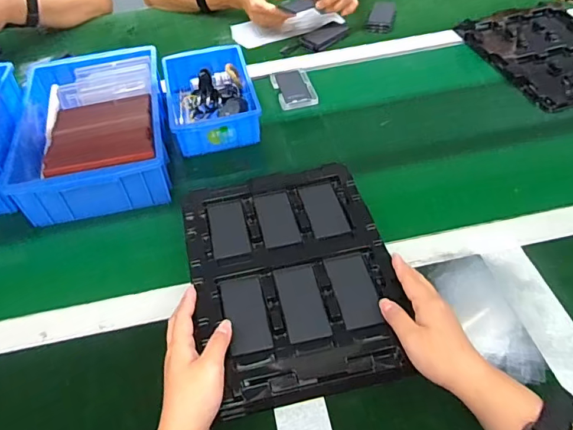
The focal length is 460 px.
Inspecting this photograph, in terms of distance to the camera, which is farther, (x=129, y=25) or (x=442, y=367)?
(x=129, y=25)

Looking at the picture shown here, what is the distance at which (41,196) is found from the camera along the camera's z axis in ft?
1.920

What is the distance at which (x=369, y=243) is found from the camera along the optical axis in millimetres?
524

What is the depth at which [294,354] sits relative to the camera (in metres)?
0.442

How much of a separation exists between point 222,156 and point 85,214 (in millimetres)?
216

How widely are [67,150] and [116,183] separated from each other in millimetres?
86

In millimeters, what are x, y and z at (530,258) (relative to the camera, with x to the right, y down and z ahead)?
(286, 51, 554)

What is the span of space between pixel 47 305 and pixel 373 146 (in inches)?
23.30

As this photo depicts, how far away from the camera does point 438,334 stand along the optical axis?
1.365 ft

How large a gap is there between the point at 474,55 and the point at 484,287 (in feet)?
1.650

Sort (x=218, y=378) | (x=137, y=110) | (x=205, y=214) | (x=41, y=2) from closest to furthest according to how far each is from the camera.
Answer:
(x=218, y=378) < (x=205, y=214) < (x=137, y=110) < (x=41, y=2)

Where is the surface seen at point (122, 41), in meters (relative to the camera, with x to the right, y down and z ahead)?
(-0.344, -0.363, 0.957)

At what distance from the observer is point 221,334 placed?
17.09 inches

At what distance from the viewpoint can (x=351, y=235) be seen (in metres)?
0.535

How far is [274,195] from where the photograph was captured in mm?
584

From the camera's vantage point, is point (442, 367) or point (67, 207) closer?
point (442, 367)

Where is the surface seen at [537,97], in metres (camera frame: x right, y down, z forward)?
(0.399, -0.187, 0.757)

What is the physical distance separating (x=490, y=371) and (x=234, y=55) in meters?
0.621

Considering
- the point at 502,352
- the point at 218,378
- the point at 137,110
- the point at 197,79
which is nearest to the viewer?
the point at 218,378

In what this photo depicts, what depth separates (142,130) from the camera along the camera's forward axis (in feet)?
2.059

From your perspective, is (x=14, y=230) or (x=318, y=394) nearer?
(x=318, y=394)

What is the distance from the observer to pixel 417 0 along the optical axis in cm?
99.1

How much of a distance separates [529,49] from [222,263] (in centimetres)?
70.2
